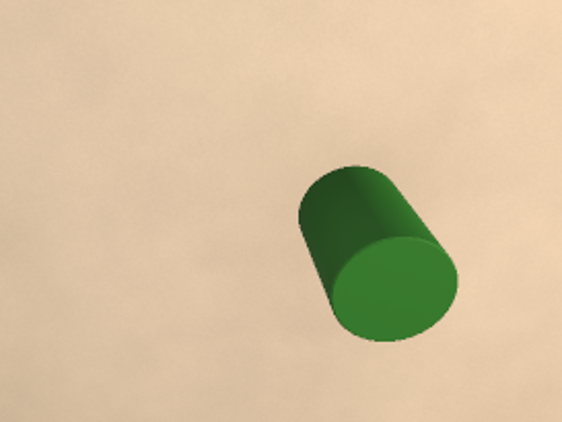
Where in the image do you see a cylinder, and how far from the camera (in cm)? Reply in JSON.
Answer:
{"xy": [375, 256], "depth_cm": 15.4}

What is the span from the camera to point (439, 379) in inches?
9.07

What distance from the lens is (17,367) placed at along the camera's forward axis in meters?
0.20

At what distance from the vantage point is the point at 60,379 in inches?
8.16

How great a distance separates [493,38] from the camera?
0.588 ft

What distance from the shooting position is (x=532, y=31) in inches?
7.10

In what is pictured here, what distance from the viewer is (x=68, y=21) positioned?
15.7 centimetres
